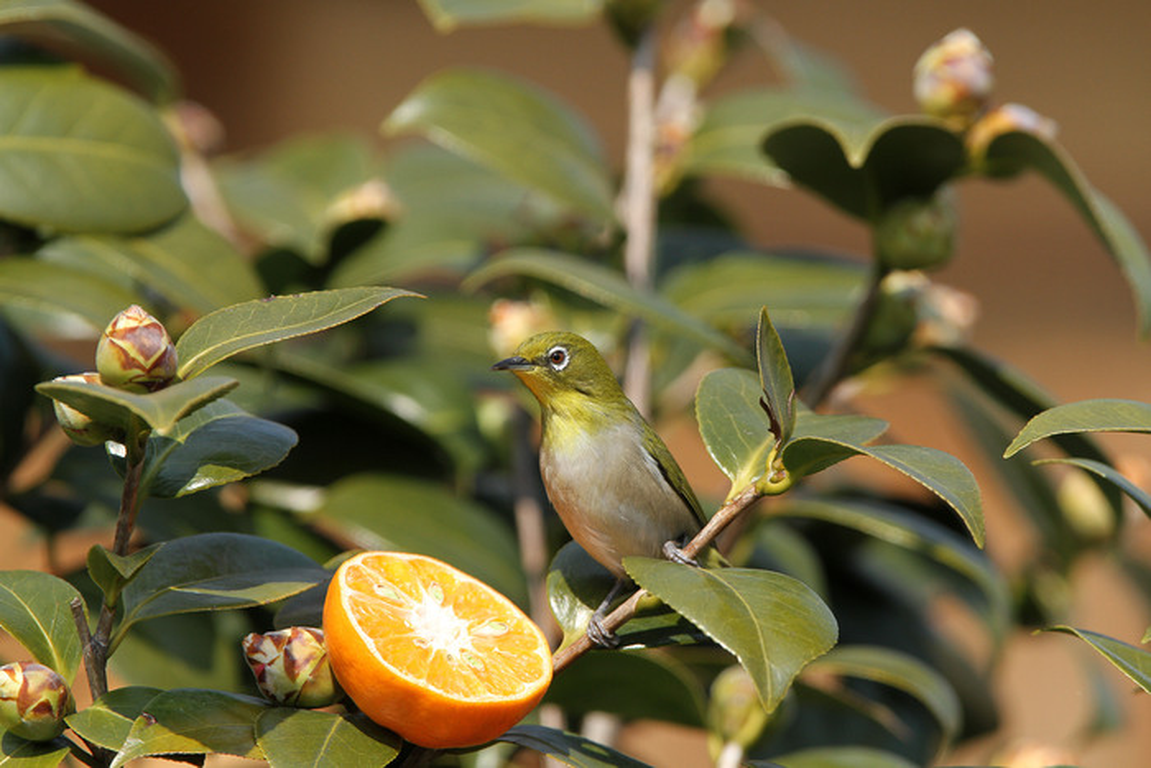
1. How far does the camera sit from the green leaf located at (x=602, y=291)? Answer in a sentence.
It's about 0.508 m away.
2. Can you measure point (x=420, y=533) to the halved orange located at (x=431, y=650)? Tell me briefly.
Approximately 0.163 m.
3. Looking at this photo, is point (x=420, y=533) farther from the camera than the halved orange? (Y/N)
Y
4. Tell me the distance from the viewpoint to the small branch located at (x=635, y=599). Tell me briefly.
0.388 m from the camera.
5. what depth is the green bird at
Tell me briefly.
Looks like 0.478 m.
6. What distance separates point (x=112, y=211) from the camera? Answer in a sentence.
It's roughly 0.534 m from the lens.
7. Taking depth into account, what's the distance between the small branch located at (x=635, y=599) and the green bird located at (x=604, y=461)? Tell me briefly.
Best guess: 0.094 m.
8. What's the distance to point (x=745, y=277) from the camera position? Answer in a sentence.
I'd estimate 0.616 m.
